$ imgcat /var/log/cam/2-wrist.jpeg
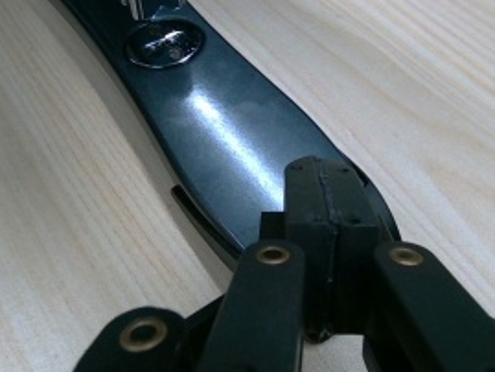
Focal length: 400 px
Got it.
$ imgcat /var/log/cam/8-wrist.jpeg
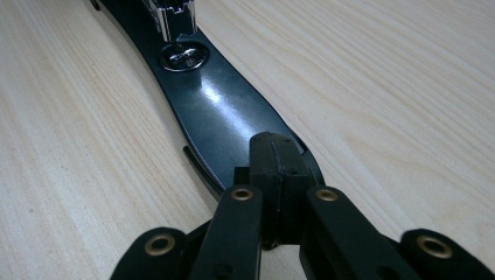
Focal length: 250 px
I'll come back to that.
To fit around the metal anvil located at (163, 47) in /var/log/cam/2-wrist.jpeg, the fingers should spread 26 mm.
